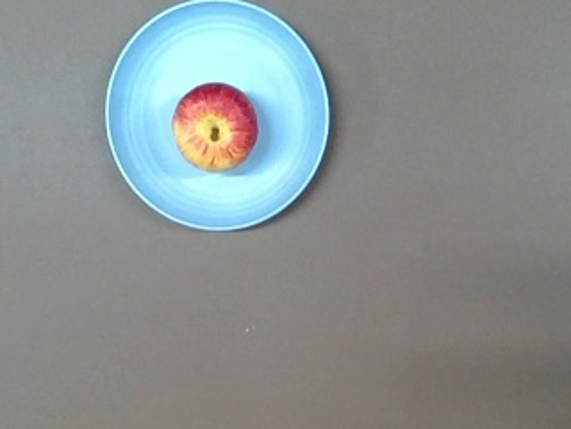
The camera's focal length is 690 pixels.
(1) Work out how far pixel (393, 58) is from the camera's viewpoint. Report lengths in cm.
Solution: Around 63.5 cm.
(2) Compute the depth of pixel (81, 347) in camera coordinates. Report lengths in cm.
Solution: Around 67.3 cm.
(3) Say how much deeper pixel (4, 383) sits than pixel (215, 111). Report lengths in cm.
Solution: Around 9.5 cm.
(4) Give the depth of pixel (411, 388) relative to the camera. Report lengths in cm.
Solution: Around 64.9 cm.
